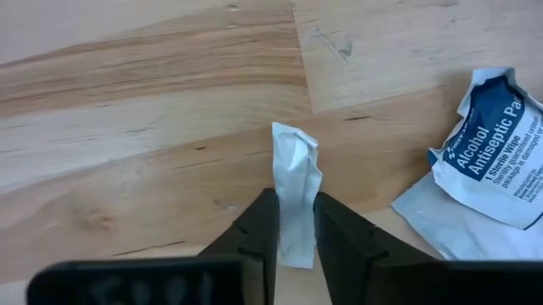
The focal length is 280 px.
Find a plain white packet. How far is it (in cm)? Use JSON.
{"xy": [297, 173], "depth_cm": 10.2}
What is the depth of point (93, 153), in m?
0.11
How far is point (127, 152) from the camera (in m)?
0.11
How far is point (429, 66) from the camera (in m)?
0.10
